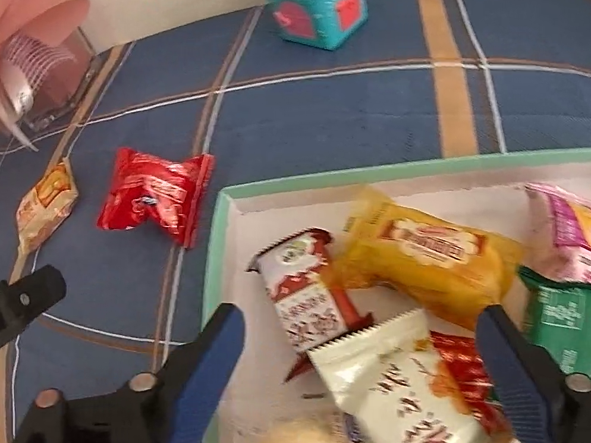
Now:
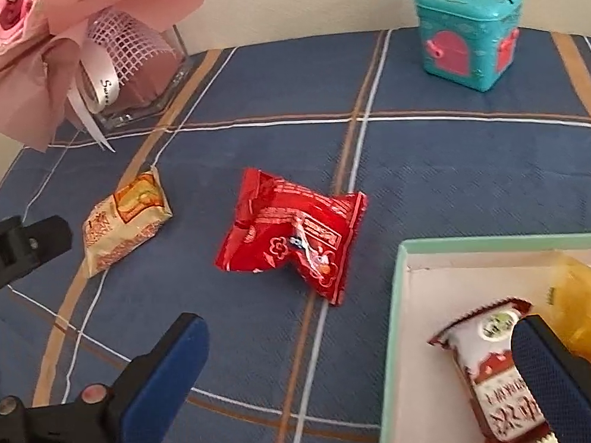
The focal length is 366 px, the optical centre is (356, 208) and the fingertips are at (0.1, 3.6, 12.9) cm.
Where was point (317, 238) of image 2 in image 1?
[164, 195]
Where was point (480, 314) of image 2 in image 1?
[282, 244]
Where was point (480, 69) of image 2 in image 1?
[322, 31]
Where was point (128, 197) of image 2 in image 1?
[45, 186]
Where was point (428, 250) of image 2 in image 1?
[246, 194]
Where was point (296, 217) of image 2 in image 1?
[146, 181]
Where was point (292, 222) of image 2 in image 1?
[143, 185]
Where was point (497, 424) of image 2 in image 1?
[292, 338]
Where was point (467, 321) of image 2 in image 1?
[272, 250]
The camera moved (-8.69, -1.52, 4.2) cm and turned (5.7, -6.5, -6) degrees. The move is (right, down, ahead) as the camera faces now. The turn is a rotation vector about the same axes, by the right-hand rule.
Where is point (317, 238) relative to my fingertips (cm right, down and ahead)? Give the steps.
Same point in image 1: (164, 195)
Lens distortion: too large to triangulate
Depth: about 20.7 cm
Right of the camera = (x - centre x) * depth / focal length = (317 - 356) * 20.7 / 366 = -2.2 cm
Down from the camera = (y - centre y) * depth / focal length = (238 - 208) * 20.7 / 366 = 1.7 cm
Offset = (right, down, depth) - fingertips = (-2.2, 1.7, 20.7) - (0.1, 3.6, 12.9) = (-2.3, -1.9, 7.8) cm
Would the fingertips close on that exact spot? no
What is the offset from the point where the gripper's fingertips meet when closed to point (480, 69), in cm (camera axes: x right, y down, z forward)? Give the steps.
Same point in image 1: (322, 31)
Lens distortion: too large to triangulate
Depth: about 28.9 cm
Right of the camera: about 10.8 cm
Down from the camera: about -12.1 cm
Offset = (right, down, depth) - fingertips = (10.8, -12.1, 28.9) - (0.1, 3.6, 12.9) = (10.7, -15.7, 16.0) cm
Would the fingertips close on that exact spot? no
